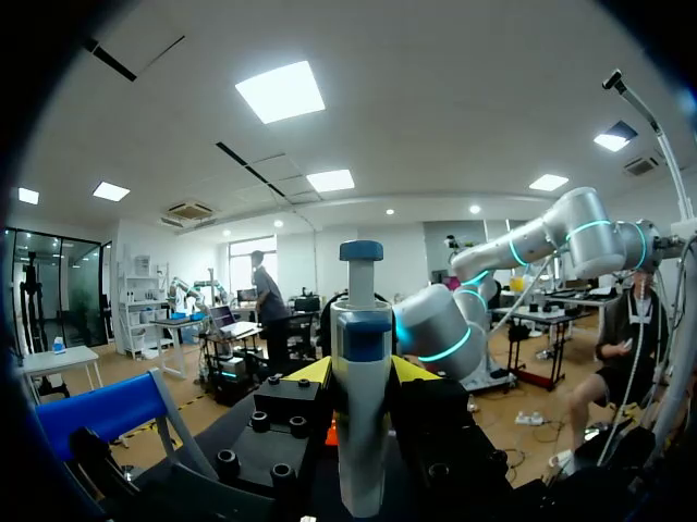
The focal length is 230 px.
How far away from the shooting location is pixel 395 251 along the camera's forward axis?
17.584 ft

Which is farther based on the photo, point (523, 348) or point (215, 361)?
point (523, 348)

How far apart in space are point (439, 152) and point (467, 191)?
159.0cm

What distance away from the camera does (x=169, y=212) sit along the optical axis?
300.5 centimetres

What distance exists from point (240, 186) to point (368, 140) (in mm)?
1929

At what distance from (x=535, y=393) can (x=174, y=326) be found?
13.391 feet

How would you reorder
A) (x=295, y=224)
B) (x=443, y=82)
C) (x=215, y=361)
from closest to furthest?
(x=443, y=82), (x=215, y=361), (x=295, y=224)

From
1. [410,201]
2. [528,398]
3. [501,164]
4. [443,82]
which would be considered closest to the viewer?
[443,82]

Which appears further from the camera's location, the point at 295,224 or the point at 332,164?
the point at 295,224

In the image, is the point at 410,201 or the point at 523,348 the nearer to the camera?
the point at 523,348

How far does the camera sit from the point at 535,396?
1.43 metres

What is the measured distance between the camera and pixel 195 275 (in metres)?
4.61

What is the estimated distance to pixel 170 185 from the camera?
2204 millimetres

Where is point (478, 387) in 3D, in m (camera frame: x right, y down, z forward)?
(1.113, 1.081, 1.763)

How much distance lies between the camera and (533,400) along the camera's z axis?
1.38 metres

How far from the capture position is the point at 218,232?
4587 mm

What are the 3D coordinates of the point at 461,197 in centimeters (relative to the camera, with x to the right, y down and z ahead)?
(181.8, -134.4, 370.7)

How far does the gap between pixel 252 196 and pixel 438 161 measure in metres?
2.83

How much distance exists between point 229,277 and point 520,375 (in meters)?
6.54

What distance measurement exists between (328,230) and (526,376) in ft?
16.20

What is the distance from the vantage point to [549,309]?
68.23 inches

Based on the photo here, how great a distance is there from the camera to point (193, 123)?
1.33m

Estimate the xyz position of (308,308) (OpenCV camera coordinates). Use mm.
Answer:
(-597, 425, 2659)
